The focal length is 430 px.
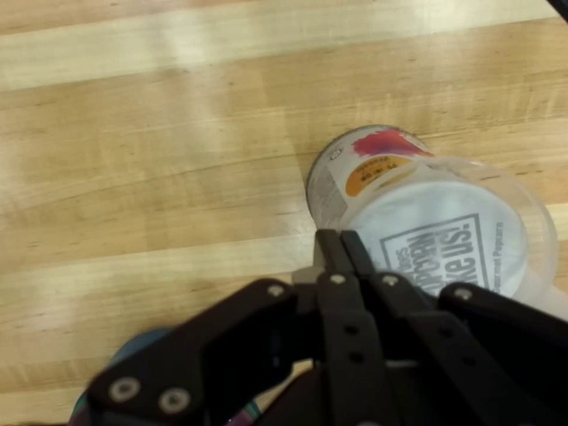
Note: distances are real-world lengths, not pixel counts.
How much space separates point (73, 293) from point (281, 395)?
0.777 ft

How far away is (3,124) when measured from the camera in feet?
0.75

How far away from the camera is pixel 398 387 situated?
0.09 m

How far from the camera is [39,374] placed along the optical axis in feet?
1.01

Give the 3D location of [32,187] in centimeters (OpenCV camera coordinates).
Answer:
(-14.6, -1.5, 24.5)

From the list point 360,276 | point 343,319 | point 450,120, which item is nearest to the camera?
point 343,319

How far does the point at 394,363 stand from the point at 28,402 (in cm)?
32.9

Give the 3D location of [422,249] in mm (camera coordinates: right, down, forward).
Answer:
(52, 14, 168)

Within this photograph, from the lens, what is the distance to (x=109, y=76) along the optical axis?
222mm

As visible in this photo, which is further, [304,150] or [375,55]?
[304,150]

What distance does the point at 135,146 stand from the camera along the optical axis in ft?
0.78

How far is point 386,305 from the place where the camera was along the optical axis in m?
0.12

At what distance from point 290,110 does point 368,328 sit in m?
0.16

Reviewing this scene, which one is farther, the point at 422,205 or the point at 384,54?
the point at 384,54

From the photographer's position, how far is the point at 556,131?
0.821ft

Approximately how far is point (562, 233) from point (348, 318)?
23.8 cm

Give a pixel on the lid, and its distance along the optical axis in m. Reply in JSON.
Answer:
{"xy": [445, 215], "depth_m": 0.165}

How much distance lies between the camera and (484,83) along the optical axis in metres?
0.24

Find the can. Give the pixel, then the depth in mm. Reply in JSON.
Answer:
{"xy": [356, 171], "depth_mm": 200}
